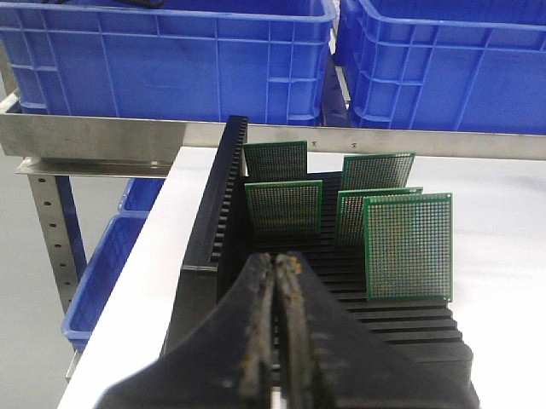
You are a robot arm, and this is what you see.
What depth would a depth sensor at the camera report for the point at [187, 160]?
Answer:
0.550 m.
Verify: the point at [225, 256] has smaller depth from the camera than the point at [20, 168]. True or false?
Answer:
True.
How far does the point at [330, 21] sit from the point at [187, 160]?
Answer:
0.248 m.
Could you tell me how far apart the point at [20, 168] and the point at [225, 256] really are?
Answer:
0.497 m.
the camera and the point at [426, 41] more than 0.8 m apart? True or false?
Answer:
False.
